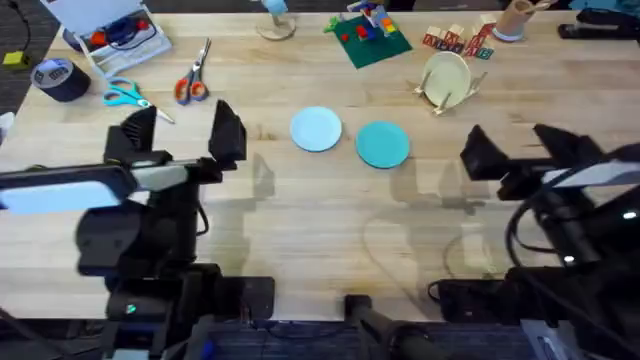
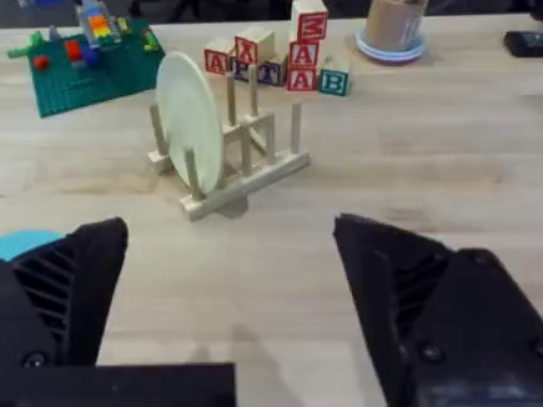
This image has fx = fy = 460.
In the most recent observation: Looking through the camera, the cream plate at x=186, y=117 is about 364 millimeters away.
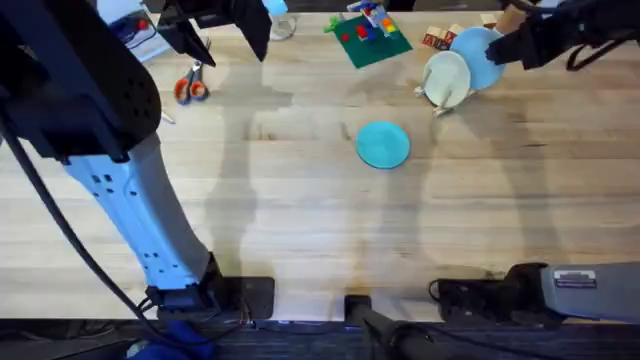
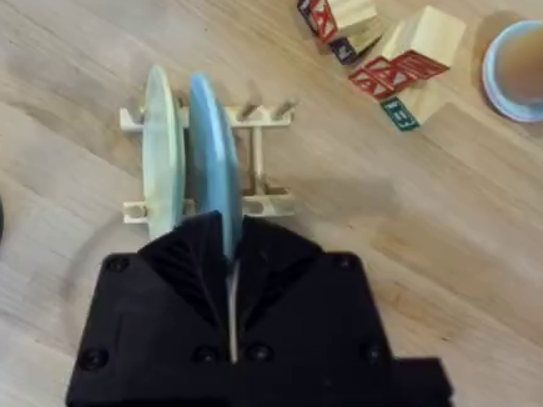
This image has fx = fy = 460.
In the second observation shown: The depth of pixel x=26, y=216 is 381 millimeters.
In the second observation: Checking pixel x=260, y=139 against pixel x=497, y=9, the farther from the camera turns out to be pixel x=497, y=9.
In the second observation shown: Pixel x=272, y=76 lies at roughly 504 millimeters from the camera.
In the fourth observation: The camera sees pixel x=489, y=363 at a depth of 400 millimeters.
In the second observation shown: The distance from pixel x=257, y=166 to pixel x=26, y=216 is 207 millimeters.
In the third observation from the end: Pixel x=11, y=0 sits 2566 millimeters from the camera.
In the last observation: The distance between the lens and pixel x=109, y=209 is 329 millimeters.
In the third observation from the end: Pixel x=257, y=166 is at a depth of 406 millimeters.
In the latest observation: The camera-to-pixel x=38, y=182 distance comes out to 318 millimeters.
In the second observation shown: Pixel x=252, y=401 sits 291 millimeters from the camera.
